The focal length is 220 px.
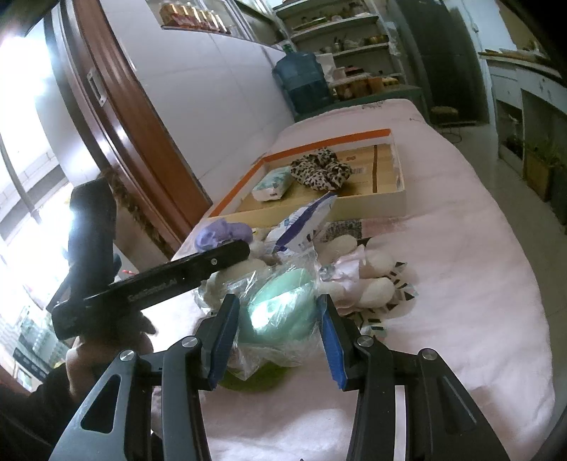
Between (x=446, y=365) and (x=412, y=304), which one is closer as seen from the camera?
(x=446, y=365)

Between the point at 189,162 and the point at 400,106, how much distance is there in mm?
673

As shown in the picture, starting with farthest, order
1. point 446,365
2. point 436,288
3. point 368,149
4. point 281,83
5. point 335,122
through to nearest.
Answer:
point 281,83
point 335,122
point 368,149
point 436,288
point 446,365

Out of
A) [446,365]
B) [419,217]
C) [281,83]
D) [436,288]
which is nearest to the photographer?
[446,365]

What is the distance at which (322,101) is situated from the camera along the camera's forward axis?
1.107 m

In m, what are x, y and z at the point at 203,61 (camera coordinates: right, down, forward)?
(-0.251, -0.595, 0.499)

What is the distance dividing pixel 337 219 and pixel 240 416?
226mm

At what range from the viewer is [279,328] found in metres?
0.098

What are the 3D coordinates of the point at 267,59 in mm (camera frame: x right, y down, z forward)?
(-76, -1102, 972)

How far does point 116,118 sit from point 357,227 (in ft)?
1.563

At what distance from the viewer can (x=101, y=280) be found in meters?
0.108

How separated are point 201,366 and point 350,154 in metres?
0.412

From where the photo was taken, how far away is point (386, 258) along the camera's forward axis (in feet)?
0.528

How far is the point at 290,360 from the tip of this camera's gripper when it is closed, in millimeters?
37

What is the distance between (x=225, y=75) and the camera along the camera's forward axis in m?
0.606

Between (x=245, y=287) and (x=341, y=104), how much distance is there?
1285 millimetres

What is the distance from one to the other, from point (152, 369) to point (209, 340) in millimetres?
26

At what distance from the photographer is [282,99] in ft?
3.487

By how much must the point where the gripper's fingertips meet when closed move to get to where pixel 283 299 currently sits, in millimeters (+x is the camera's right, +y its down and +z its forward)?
(1, -8, -22)

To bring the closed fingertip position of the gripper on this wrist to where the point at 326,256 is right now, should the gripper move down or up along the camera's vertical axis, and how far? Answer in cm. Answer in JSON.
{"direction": "up", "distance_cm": 2.5}

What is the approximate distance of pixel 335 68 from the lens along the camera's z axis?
4.016ft

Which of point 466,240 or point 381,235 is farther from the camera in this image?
point 381,235

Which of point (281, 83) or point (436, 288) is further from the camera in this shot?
point (281, 83)

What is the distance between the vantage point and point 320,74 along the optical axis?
99.0 centimetres

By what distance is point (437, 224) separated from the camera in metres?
0.182

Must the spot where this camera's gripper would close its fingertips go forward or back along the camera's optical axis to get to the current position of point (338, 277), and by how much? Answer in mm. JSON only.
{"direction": "forward", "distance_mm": 28}

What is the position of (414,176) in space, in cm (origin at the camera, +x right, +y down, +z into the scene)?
(18.9, -9.3, 25.6)
